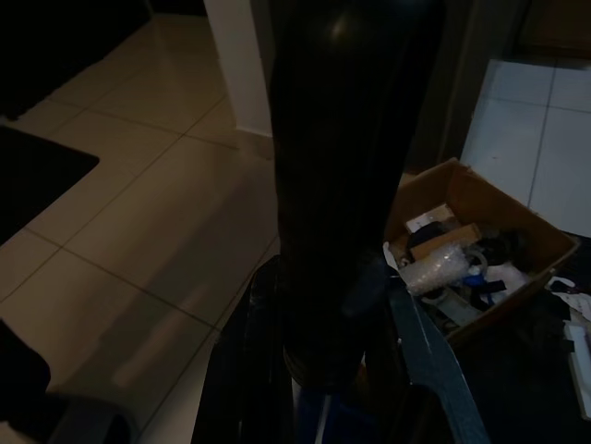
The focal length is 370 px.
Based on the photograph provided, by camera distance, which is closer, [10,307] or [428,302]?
[428,302]

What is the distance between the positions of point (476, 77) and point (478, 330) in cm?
44.6

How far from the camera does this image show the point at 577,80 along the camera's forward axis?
1.059 meters

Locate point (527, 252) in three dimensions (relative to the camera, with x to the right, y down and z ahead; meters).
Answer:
(0.391, 0.046, 0.625)

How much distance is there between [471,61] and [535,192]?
35.6cm

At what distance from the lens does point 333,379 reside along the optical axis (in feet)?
0.298

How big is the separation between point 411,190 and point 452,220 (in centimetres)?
13.1

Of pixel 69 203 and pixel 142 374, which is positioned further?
pixel 69 203

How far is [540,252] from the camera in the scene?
0.609 metres

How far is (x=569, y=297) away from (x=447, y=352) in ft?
2.336

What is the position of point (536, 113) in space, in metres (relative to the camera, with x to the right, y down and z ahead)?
(0.642, -0.304, 0.988)

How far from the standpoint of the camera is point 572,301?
61.9 cm

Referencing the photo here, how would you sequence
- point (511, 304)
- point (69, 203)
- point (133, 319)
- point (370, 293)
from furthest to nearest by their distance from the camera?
point (69, 203), point (133, 319), point (511, 304), point (370, 293)

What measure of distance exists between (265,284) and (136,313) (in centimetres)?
77.4

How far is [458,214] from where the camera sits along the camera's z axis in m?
0.750

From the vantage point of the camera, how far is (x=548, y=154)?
0.890 meters

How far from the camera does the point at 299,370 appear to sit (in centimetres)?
8.9

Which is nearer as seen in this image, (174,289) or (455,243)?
(455,243)

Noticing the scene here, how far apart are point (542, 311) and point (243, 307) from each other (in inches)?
26.16

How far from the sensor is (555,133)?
0.931 meters

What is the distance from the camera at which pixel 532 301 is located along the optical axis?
0.611 metres

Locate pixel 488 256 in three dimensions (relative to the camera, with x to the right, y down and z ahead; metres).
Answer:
(0.329, 0.054, 0.635)

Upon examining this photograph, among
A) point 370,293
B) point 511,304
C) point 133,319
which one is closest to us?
point 370,293
